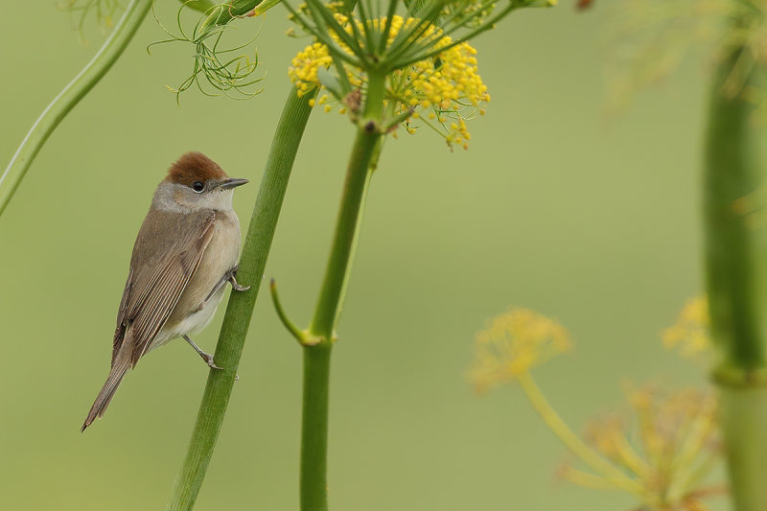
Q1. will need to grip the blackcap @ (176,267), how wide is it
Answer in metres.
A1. 0.052 metres

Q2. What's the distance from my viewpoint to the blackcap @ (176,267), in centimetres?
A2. 56.5 centimetres

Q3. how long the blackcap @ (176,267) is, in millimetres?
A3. 130 millimetres

